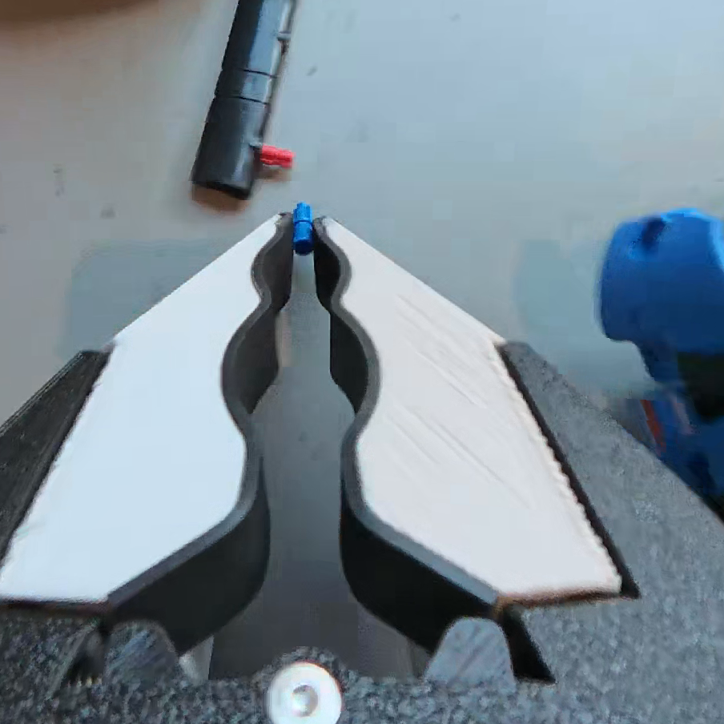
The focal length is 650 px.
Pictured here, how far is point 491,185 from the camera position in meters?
0.171

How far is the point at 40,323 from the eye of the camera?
0.143 m

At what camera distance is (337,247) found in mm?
119

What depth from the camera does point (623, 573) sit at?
7.1cm

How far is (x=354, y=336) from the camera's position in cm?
10.0

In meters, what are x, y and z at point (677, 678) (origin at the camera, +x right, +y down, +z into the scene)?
(0.027, 0.027, 0.063)

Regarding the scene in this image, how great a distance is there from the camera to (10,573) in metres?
0.065

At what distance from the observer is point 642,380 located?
171 mm

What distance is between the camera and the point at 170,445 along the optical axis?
0.260ft

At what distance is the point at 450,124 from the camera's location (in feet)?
0.563
